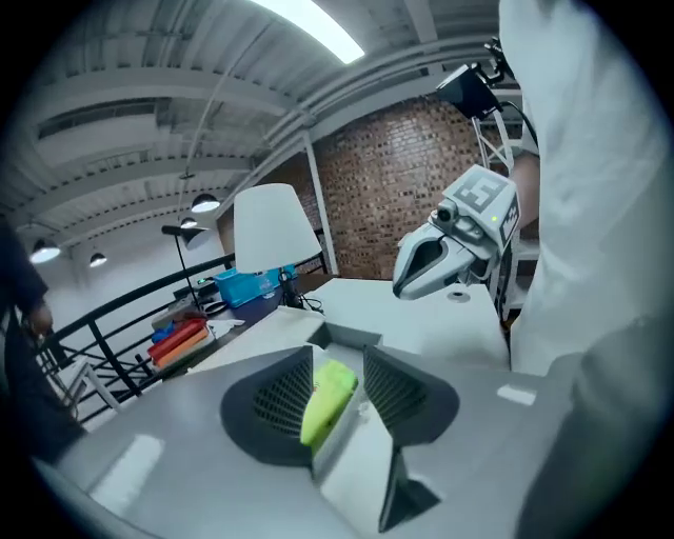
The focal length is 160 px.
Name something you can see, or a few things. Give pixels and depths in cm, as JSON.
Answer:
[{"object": "green pack", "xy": [328, 400], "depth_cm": 16.1}]

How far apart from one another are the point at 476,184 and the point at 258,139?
11.305ft

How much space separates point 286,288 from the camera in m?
0.418

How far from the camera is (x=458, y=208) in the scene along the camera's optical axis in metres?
0.166

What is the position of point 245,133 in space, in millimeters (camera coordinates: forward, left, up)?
(1957, 1519, 2264)

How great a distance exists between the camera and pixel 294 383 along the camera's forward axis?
8.6 centimetres

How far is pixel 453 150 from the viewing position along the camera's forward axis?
133.2 cm

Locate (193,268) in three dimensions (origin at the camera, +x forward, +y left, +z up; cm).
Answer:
(115.7, 130.6, -0.6)

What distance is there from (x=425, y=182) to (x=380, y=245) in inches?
40.46

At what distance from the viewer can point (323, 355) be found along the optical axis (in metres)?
0.218

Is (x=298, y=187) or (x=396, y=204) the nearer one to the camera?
(x=396, y=204)

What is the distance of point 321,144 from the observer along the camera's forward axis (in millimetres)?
2164

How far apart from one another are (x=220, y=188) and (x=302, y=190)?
3186 mm

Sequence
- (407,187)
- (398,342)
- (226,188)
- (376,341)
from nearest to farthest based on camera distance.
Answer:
(376,341) → (398,342) → (407,187) → (226,188)

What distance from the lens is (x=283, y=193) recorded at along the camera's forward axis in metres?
0.317

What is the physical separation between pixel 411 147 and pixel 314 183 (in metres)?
1.505

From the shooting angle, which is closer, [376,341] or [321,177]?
[376,341]

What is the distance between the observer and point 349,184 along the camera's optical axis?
2168 mm
